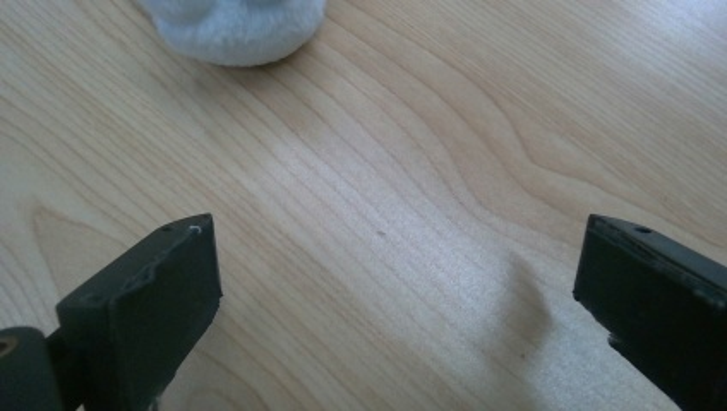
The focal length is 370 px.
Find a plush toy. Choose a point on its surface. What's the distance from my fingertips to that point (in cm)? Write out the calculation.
Where the fingertips would meet: at (392, 233), depth ≈ 11.2 cm
Plush toy: at (225, 31), depth ≈ 10.8 cm
Forward = object depth - fingertip depth = 10.8 - 11.2 = -0.4 cm
Right of the fingertips ≈ -4.9 cm
Down from the fingertips ≈ -5.9 cm
Straight-line distance = sqrt(forward^2 + right^2 + down^2) = sqrt((-0.4)^2 + (-4.9)^2 + (-5.9)^2) = 7.7 cm
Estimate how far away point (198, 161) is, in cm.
12.4
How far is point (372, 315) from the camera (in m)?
0.108
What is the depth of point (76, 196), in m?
0.120
